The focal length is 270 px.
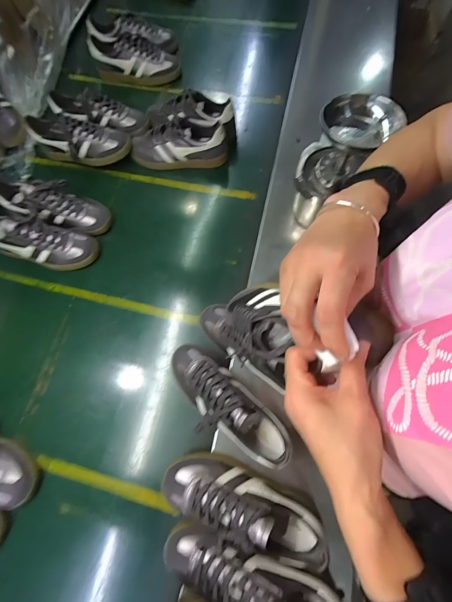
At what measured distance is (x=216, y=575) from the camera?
39.6 cm

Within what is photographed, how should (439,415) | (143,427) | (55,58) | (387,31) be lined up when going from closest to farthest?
(439,415), (143,427), (55,58), (387,31)

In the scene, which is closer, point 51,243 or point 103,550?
point 103,550

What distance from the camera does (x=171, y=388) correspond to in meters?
0.57

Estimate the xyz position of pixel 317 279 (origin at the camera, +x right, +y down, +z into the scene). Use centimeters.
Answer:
(7.0, -1.7, 20.8)

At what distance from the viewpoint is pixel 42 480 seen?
0.53 metres

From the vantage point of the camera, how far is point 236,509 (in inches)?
16.18

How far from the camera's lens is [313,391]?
22.7cm

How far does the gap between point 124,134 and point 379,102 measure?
2.009ft

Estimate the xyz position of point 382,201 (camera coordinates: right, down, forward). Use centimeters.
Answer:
(14.6, -9.3, 25.2)

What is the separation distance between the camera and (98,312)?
0.63m

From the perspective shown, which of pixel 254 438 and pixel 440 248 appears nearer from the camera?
pixel 440 248

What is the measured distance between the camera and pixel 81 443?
1.782 feet

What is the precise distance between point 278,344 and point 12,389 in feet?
2.12

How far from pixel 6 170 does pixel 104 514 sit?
2.952 ft

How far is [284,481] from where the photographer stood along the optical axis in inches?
19.85

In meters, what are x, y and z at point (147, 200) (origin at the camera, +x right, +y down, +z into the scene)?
(-0.216, -0.277, 0.745)

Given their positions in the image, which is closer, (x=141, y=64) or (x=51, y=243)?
(x=51, y=243)

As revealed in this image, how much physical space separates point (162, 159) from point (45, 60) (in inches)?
20.31

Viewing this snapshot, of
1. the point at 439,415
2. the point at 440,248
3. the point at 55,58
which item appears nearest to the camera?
the point at 439,415

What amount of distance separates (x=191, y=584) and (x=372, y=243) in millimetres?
541

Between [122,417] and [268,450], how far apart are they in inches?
12.02

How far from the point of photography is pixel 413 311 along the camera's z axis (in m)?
0.23
